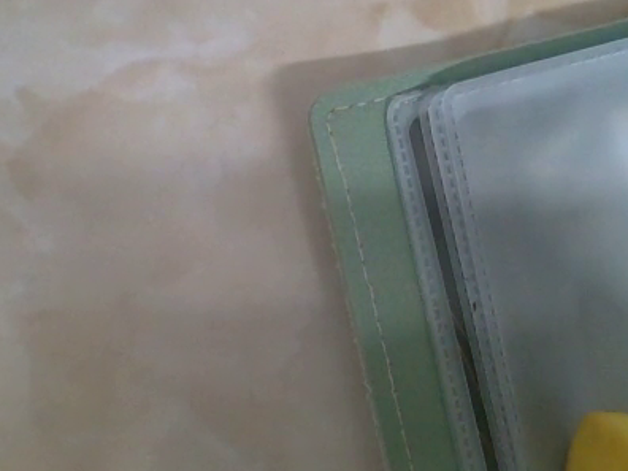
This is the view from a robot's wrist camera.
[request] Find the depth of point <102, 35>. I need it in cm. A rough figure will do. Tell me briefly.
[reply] Point <102, 35> appears at a camera distance of 10 cm.
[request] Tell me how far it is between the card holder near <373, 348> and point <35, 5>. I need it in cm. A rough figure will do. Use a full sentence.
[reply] The direct distance between the card holder near <373, 348> and point <35, 5> works out to 8 cm.
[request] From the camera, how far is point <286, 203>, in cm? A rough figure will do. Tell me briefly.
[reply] The depth of point <286, 203> is 11 cm.
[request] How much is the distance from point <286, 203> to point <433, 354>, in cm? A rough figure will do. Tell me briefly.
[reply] From point <286, 203> to point <433, 354> it is 3 cm.
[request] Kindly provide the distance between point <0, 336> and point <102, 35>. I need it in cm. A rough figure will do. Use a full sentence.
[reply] The direct distance between point <0, 336> and point <102, 35> works out to 6 cm.
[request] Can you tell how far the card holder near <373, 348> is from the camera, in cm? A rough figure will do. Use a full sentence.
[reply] In this image, the depth of the card holder near <373, 348> is roughly 11 cm.
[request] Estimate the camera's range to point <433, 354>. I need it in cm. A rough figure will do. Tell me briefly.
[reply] Judging by eye, point <433, 354> is 10 cm from the camera.
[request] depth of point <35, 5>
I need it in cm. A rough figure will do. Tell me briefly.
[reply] Point <35, 5> has a depth from the camera of 10 cm.
